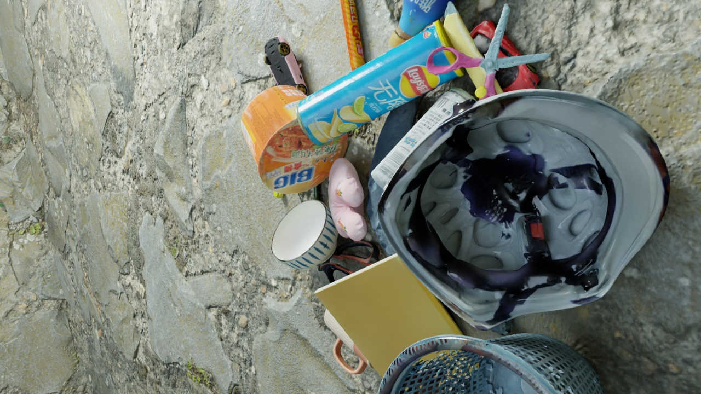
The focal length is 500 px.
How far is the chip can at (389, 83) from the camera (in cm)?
63.9
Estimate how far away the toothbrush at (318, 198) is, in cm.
86.5
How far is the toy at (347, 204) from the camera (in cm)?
73.4
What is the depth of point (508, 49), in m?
0.56
